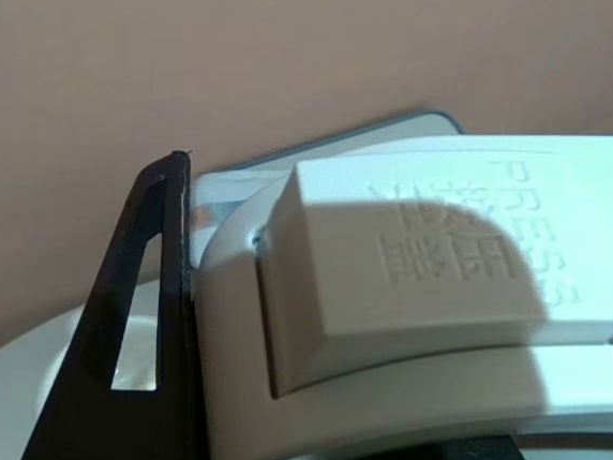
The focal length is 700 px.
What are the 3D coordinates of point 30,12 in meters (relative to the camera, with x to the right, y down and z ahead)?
(-0.126, -0.100, 0.301)

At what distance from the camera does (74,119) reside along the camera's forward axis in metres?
0.361

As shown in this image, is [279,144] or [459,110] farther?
[459,110]

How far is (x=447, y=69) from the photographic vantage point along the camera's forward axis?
47.0cm

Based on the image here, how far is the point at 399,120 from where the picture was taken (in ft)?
1.550

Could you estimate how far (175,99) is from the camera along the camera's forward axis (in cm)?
38.2

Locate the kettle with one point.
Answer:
[570,268]

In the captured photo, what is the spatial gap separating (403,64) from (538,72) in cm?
12.3

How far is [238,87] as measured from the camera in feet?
1.307

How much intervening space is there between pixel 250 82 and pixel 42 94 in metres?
0.119

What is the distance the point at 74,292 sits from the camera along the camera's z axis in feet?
1.589

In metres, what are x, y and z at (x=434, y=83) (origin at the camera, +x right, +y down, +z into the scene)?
(0.081, -0.097, 0.476)

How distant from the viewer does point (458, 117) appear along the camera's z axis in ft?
1.700

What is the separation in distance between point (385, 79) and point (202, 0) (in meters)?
0.150

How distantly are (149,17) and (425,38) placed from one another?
0.180 meters

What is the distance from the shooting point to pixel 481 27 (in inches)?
17.84
